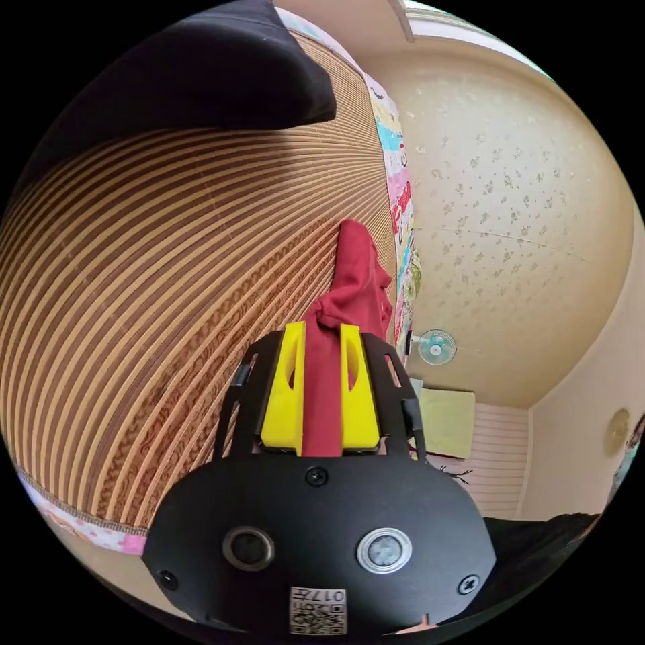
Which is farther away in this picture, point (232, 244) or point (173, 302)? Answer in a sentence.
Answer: Ranking point (232, 244) and point (173, 302) by depth, the farther comes out as point (232, 244).
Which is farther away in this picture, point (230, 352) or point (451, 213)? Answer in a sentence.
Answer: Ranking point (230, 352) and point (451, 213) by depth, the farther comes out as point (451, 213).
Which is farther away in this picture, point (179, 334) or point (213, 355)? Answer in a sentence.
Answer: Ranking point (179, 334) and point (213, 355) by depth, the farther comes out as point (213, 355).
